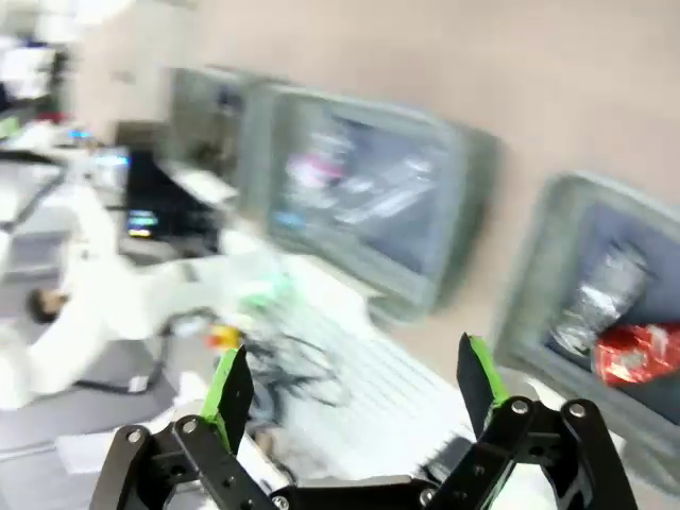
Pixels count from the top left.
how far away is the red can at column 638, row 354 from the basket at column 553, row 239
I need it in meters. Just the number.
0.142

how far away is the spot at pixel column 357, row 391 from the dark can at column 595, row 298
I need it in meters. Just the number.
0.549

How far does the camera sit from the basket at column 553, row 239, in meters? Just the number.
0.338

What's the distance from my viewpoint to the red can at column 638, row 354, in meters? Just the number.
0.279

